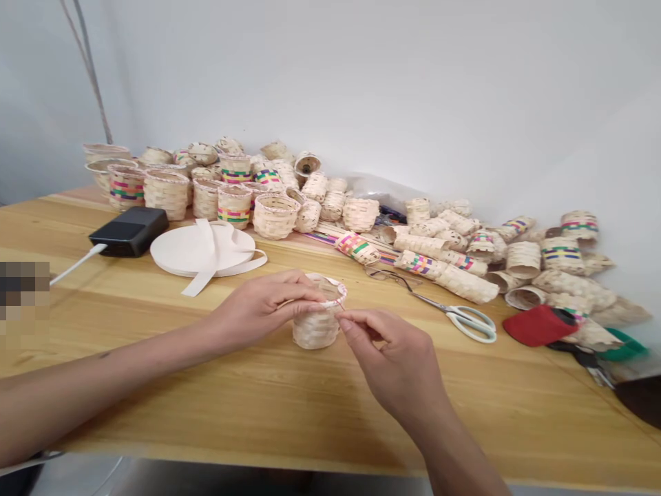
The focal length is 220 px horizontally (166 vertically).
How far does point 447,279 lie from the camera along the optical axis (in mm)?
459

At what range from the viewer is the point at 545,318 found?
37.4 centimetres

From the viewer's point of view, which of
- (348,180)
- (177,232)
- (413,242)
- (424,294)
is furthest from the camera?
(348,180)

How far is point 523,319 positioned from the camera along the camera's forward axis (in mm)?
395

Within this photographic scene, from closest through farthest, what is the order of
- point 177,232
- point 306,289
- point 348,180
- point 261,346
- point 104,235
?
point 306,289, point 261,346, point 104,235, point 177,232, point 348,180

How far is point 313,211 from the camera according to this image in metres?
0.527

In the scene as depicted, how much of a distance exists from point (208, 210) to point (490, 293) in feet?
2.047

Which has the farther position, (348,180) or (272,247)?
(348,180)

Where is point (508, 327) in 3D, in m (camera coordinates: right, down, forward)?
(0.336, 0.200, 0.412)

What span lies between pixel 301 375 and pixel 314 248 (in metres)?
0.319

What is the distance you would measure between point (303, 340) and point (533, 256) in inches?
21.75

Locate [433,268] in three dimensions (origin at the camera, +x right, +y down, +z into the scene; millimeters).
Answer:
(222, 57, 470)

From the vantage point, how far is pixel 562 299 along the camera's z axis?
42.5cm

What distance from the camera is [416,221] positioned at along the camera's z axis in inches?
24.67

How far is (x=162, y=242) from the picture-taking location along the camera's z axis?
36.4cm

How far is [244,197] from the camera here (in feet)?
1.392

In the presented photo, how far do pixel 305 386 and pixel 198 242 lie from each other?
325 mm

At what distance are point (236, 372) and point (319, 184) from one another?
52.7 centimetres

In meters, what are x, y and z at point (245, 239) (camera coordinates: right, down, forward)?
(-0.165, -0.022, 0.422)

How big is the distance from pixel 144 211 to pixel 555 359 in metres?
0.817

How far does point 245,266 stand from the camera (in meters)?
0.378

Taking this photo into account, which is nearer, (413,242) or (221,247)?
(221,247)

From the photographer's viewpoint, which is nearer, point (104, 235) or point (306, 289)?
point (306, 289)
